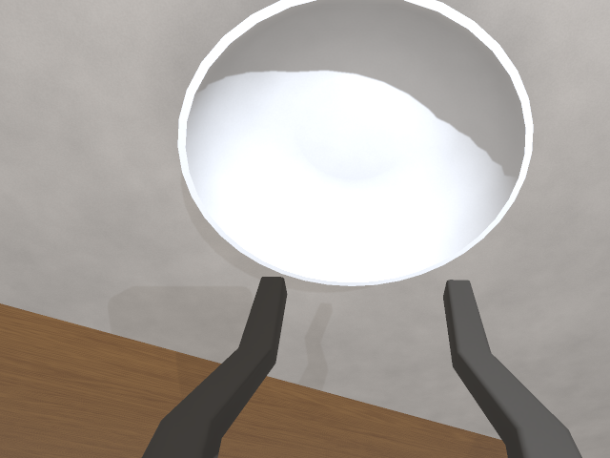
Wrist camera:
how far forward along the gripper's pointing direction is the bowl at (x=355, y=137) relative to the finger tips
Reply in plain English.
Ignoring sideways offset, the bowl is ahead of the fingertips along the tool axis by 104 mm.
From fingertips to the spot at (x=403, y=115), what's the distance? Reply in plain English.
The distance from the fingertips to the spot at (x=403, y=115) is 108 mm.
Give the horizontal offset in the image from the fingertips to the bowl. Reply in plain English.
To line the gripper up with the bowl, it needs to move 6 mm to the left.
